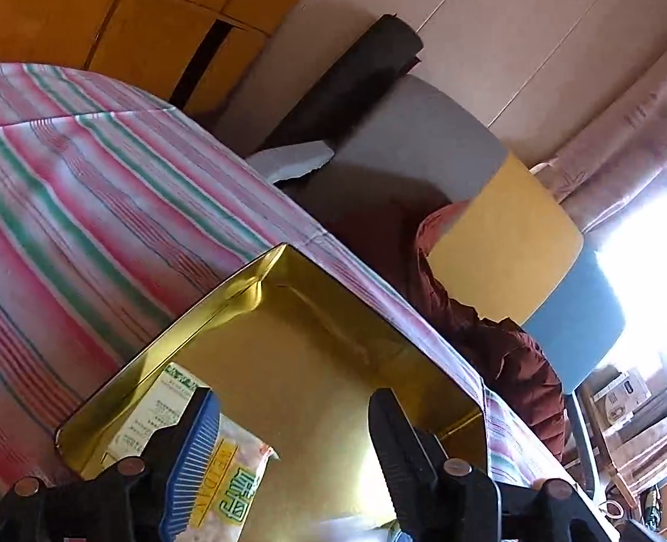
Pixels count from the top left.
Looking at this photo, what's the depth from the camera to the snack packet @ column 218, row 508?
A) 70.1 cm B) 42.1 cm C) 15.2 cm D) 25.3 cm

C)

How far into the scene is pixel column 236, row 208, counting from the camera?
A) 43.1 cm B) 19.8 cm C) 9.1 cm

A)

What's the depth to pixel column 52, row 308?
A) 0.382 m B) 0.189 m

B)

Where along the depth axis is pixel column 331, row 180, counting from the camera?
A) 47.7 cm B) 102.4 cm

B)

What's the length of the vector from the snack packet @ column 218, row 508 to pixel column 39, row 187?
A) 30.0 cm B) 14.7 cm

A)

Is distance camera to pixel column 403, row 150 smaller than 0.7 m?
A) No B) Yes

A)

